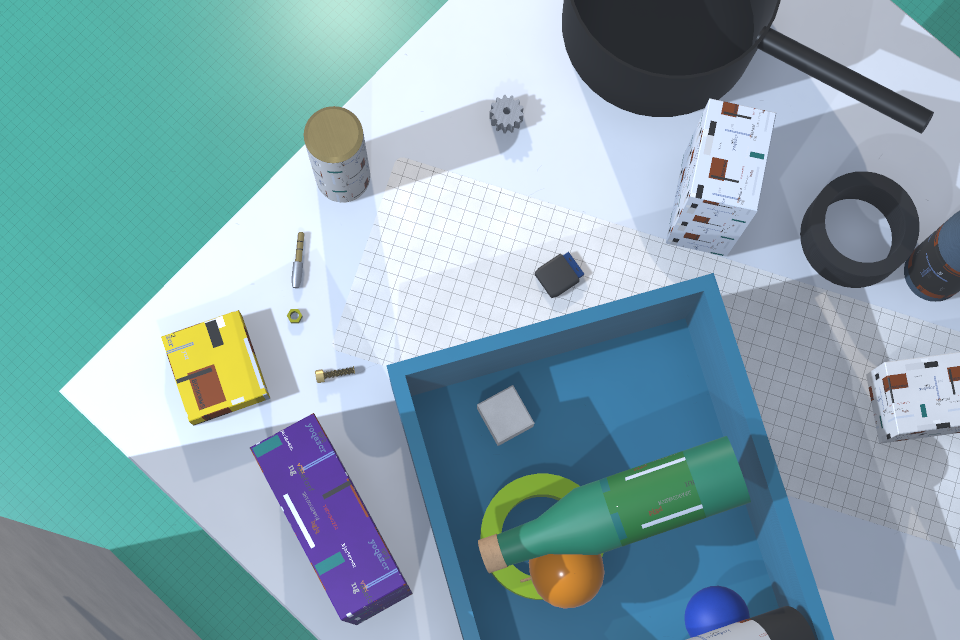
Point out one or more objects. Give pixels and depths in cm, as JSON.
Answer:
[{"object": "bolt", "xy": [332, 373], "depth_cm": 149.3}, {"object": "box", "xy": [721, 177], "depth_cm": 138.0}]

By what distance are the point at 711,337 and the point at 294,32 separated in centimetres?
114.8

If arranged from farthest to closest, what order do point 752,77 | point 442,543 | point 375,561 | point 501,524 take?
point 752,77 → point 501,524 → point 442,543 → point 375,561

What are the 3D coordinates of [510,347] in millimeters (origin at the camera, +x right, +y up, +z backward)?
(27, -24, -1398)

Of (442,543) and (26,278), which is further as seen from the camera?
(26,278)

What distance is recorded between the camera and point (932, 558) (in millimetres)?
1477

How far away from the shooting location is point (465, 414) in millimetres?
1494

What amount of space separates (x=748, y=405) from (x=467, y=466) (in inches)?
10.74

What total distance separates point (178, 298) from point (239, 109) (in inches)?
34.54

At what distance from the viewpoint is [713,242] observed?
1495mm

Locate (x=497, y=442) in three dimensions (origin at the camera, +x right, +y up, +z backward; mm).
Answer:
(16, -113, -1472)

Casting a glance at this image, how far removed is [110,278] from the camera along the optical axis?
2.29 m

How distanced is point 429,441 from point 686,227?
311mm

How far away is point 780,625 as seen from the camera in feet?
4.38

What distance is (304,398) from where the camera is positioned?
58.98 inches

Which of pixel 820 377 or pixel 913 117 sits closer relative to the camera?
pixel 913 117

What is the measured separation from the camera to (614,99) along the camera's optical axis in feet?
5.08

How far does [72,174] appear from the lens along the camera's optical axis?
2.32 m
